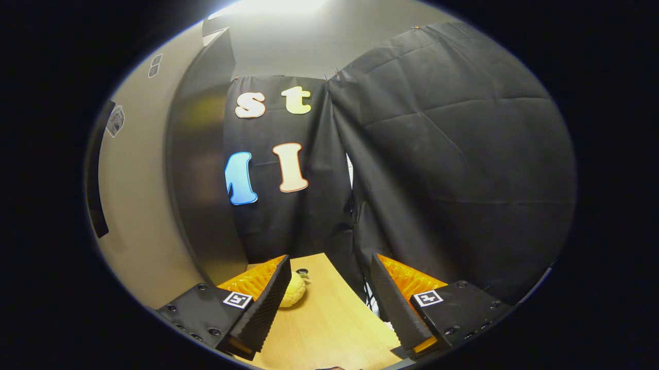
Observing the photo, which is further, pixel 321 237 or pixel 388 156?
pixel 321 237

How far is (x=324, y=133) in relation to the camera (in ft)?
3.216

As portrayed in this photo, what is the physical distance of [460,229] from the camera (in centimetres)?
41.6

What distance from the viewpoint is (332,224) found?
0.969 metres

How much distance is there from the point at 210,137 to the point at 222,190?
195 mm

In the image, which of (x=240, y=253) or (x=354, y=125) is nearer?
(x=240, y=253)

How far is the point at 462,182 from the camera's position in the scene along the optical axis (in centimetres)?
39.6

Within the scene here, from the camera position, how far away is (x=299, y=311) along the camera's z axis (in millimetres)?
395

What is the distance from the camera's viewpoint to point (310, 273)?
2.117 feet

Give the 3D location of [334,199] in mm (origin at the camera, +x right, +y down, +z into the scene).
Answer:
(28, 72, 959)

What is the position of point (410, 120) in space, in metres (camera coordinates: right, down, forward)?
(0.304, -0.295, 0.521)

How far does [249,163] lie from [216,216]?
0.507 meters

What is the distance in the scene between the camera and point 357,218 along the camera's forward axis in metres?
0.941

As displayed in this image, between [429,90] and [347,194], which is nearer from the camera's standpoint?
[429,90]

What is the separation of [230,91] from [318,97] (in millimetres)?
616

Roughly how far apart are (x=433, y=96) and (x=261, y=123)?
34.80 inches

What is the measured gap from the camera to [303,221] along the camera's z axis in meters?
0.961
